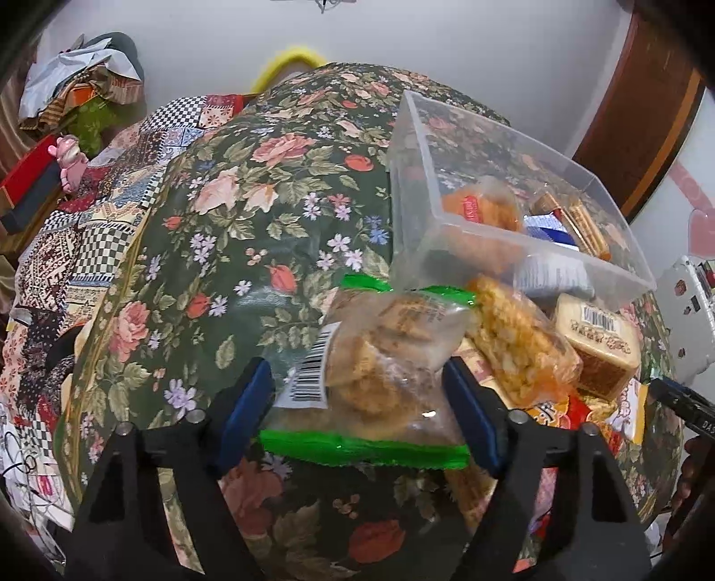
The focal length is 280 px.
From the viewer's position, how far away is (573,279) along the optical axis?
0.148 meters

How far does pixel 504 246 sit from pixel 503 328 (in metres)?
0.039

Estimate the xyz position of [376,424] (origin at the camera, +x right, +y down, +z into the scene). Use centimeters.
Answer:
(0.6, 4.6, 8.5)

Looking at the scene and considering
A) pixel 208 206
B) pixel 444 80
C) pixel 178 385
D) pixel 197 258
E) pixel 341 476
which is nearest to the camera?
pixel 341 476

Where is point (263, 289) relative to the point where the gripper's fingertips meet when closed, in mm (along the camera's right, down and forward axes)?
(-57, -34, 28)

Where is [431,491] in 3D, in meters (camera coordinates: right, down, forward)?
(0.036, 0.099, 0.104)

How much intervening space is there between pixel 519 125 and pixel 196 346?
214.6 cm

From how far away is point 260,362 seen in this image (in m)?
0.098

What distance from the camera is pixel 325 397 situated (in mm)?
97

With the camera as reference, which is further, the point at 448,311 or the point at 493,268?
the point at 493,268

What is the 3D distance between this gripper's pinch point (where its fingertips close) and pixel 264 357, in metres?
0.049

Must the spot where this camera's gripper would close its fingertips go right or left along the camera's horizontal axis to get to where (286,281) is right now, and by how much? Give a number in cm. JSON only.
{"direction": "left", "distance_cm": 4.4}

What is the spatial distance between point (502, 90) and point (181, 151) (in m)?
1.763

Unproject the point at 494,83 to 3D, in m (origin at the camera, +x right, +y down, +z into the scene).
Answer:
(0.831, -1.259, 1.175)

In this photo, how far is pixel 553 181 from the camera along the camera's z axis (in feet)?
0.758

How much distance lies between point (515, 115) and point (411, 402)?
2.055 m

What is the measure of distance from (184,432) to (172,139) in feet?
2.933

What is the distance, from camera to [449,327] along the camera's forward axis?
110mm

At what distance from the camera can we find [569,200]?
9.71 inches

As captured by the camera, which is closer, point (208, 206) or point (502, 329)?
point (502, 329)

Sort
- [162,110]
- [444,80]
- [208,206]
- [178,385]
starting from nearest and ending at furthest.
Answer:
[178,385]
[208,206]
[162,110]
[444,80]

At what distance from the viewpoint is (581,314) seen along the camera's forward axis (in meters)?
0.138

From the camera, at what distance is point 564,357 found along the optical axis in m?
0.099

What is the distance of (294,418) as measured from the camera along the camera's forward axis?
95 mm

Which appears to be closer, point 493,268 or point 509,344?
point 509,344

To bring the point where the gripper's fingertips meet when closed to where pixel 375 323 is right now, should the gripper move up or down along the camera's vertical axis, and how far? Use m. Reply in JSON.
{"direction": "up", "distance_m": 0.021}

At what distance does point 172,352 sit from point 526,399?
20.2 cm
